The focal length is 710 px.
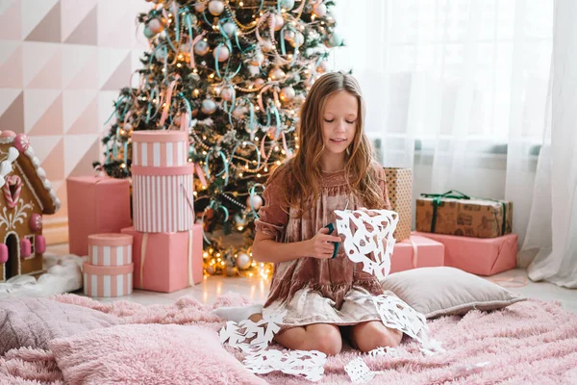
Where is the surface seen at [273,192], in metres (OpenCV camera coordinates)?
(-0.05, 0.00, 2.24)

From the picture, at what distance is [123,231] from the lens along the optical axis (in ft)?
10.3

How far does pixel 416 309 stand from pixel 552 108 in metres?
1.36

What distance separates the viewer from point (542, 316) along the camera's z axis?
2490 millimetres

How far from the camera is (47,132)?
13.5ft

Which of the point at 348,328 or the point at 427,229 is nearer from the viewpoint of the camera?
the point at 348,328

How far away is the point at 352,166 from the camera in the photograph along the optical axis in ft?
7.34

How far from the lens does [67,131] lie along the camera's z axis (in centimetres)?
424

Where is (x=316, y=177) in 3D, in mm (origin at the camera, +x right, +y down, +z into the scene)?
(89, -47, 2211)

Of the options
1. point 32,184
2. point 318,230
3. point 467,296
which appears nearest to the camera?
point 318,230

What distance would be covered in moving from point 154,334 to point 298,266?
56 centimetres

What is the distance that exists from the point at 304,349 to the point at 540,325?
0.84 meters

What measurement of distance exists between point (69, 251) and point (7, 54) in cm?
120

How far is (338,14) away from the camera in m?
4.12

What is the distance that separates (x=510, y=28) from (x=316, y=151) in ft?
6.13

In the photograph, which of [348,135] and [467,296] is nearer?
[348,135]

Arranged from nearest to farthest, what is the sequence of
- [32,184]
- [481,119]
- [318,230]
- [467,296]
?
1. [318,230]
2. [467,296]
3. [32,184]
4. [481,119]

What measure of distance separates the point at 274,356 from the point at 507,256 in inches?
74.1

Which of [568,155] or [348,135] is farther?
[568,155]

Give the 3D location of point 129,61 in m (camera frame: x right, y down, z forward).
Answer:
(-1.03, -0.85, 4.56)

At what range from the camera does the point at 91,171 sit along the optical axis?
441cm

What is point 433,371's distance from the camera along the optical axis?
188cm

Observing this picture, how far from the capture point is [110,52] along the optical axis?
4438 mm
